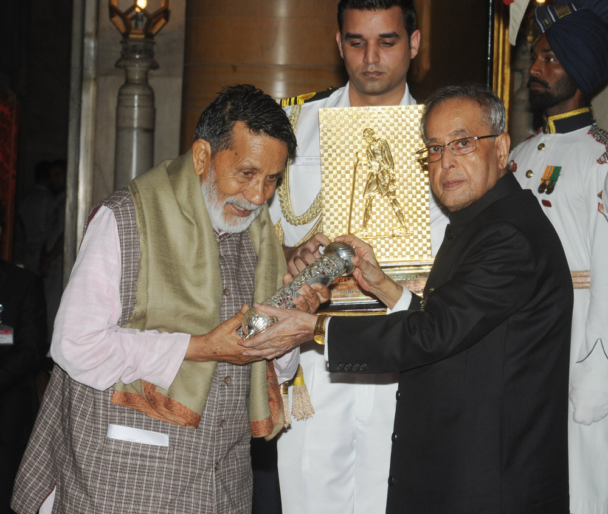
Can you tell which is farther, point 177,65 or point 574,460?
point 177,65

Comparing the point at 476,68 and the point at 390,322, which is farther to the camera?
the point at 476,68

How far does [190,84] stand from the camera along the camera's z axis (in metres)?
5.85

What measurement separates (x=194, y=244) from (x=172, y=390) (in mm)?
472

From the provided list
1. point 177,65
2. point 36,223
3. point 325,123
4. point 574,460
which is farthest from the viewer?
point 36,223

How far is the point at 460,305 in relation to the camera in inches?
93.4

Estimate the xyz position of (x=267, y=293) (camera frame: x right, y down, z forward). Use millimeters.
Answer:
(-128, 128, 2637)

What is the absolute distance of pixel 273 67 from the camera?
5531mm

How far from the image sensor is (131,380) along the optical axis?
235cm

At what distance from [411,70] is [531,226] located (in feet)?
12.2

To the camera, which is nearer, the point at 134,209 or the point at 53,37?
the point at 134,209

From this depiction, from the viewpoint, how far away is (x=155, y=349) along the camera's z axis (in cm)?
234

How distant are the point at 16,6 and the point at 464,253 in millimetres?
9007

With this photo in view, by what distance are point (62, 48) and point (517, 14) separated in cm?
951

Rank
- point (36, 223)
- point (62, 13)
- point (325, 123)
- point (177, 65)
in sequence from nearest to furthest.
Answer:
1. point (325, 123)
2. point (177, 65)
3. point (36, 223)
4. point (62, 13)

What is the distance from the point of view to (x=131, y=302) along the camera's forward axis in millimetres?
2381

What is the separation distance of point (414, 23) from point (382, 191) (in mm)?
890

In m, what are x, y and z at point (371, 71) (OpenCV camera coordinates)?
(0.30, -0.82, 3.36)

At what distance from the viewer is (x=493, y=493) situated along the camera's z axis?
2.36 metres

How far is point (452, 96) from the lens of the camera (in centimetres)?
262

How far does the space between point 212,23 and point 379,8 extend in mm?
2574

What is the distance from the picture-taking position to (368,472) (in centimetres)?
332

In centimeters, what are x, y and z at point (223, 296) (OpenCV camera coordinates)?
(-28, 13, 260)
